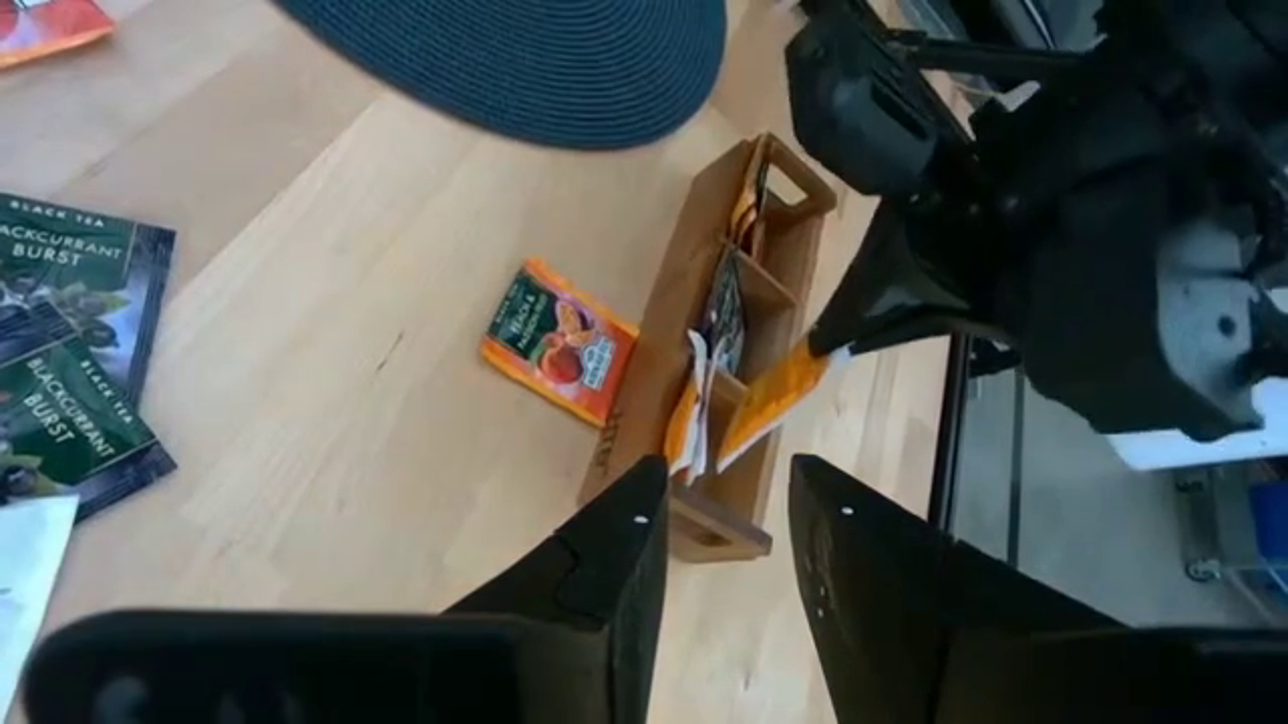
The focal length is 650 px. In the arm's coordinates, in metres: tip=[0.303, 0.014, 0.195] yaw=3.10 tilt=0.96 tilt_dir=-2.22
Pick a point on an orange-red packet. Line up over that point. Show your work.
Orange-red packet: at (556, 342)
Spot straight below the gripper: (355, 570)
Offset right in the image ≈ 0.077 m
Offset up in the image ≈ 0.115 m
Image right, in the arm's axes = (cos(yaw), sin(yaw)) = (cos(3.10), sin(3.10)) = (-0.999, 0.042)
Image up, in the arm's axes = (-sin(yaw), cos(yaw)) = (-0.042, -0.999)
Move = offset right × image right + offset up × image up = 0.077 × (-0.999, 0.042) + 0.115 × (-0.042, -0.999) = (-0.082, -0.112) m
Goal = tip + move = (0.303, 0.014) + (-0.082, -0.112) = (0.221, -0.098) m
Distance to move = √((-0.082)² + (-0.112)²) = 0.139 m
Lined up before the move (within 0.02 m)? 0.139 ≥ 0.02, so no
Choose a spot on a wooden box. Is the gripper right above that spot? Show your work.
Wooden box: at (699, 505)
Spot straight below the gripper: (355, 570)
Offset right in the image ≈ 0.119 m
Offset up in the image ≈ 0.029 m
Image right, in the arm's axes = (cos(yaw), sin(yaw)) = (cos(3.10), sin(3.10)) = (-0.999, 0.042)
Image up, in the arm's axes = (-sin(yaw), cos(yaw)) = (-0.042, -0.999)
Move = offset right × image right + offset up × image up = 0.119 × (-0.999, 0.042) + 0.029 × (-0.042, -0.999) = (-0.120, -0.024) m
Goal = tip + move = (0.303, 0.014) + (-0.120, -0.024) = (0.183, -0.010) m
Distance to move = √((-0.120)² + (-0.024)²) = 0.122 m
Lined up (within 0.02 m)? 0.122 ≥ 0.02, so no
